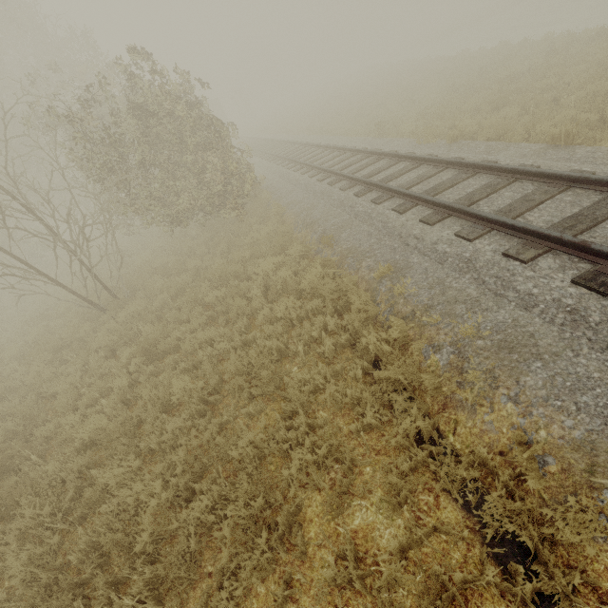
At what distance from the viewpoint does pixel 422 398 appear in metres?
4.03

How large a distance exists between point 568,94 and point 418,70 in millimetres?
19758

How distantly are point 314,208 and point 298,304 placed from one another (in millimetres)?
4472

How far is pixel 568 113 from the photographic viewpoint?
7.64m

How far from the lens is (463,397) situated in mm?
3539

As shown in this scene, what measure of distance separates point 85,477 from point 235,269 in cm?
522

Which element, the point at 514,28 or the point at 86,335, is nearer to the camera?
the point at 86,335

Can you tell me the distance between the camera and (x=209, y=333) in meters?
6.50

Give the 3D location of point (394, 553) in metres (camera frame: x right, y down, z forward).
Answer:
(0.83, 2.29, 2.80)

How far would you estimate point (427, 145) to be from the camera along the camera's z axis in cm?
993

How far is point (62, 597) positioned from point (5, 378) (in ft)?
24.8

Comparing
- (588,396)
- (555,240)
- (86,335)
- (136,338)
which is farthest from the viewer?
(86,335)

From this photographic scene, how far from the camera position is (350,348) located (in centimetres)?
521

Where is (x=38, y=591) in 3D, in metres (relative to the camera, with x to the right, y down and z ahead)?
(-3.21, 3.48, 3.68)

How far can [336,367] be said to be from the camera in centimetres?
466

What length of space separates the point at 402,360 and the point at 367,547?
6.70 ft

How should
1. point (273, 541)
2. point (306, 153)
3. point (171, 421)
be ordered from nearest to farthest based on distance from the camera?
point (273, 541), point (171, 421), point (306, 153)

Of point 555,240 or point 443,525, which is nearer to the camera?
point 443,525

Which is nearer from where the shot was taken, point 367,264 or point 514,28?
point 367,264

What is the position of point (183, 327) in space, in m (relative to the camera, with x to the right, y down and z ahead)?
(-2.83, 0.55, 7.15)
